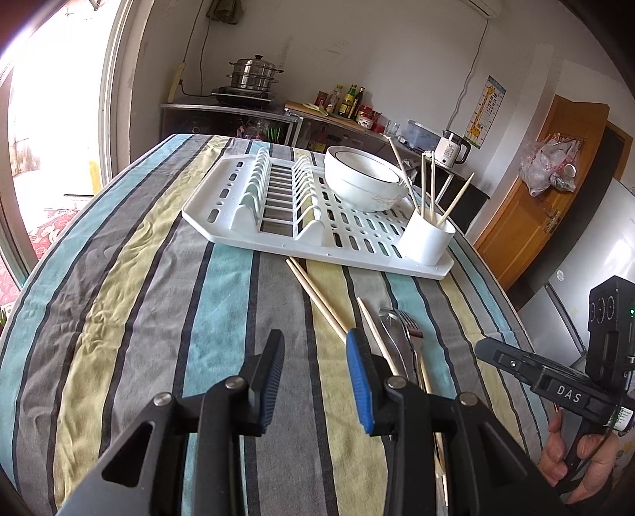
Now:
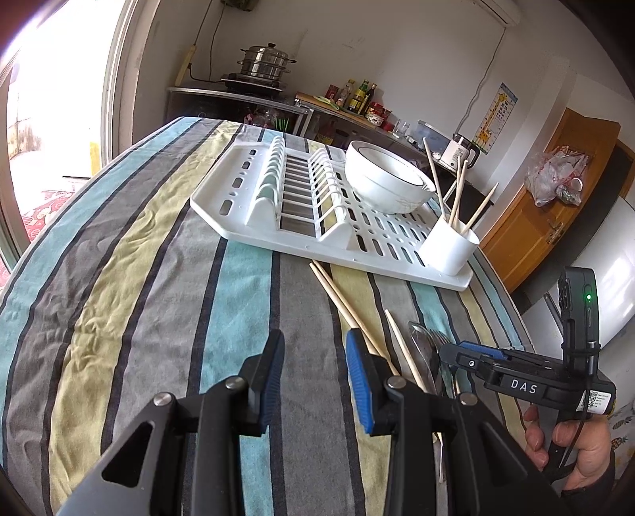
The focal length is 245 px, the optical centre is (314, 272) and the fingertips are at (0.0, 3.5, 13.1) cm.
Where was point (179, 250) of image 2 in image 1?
[173, 253]
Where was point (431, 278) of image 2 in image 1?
[408, 268]
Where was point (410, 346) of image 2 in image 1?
[380, 330]
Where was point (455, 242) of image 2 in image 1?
[430, 233]
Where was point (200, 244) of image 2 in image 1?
[191, 247]
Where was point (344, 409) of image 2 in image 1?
[312, 383]
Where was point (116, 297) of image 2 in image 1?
[121, 293]
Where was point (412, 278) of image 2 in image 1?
[388, 269]
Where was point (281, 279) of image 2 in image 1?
[259, 274]
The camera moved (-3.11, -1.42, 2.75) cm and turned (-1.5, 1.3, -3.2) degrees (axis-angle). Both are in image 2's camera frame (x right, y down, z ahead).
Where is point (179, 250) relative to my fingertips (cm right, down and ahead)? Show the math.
Match in image 1: (173, 253)
Lens distortion: too large to triangulate
Estimated depth: about 19.4 cm
Right of the camera: about -12.0 cm
Down from the camera: about -2.0 cm
Offset = (right, down, depth) - fingertips = (-12.0, -2.0, 19.4) - (0.0, 3.5, 13.1) = (-12.0, -5.5, 6.3) cm
Between the fingers? no
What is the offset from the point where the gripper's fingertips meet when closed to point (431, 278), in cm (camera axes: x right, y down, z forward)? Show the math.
Match in image 1: (408, 268)
Lens distortion: too large to triangulate
Estimated depth: about 27.9 cm
Right of the camera: about 14.6 cm
Down from the camera: about 0.7 cm
Offset = (right, down, depth) - fingertips = (14.6, 0.7, 27.9) - (0.0, 3.5, 13.1) = (14.6, -2.8, 14.8) cm
Between the fingers? no
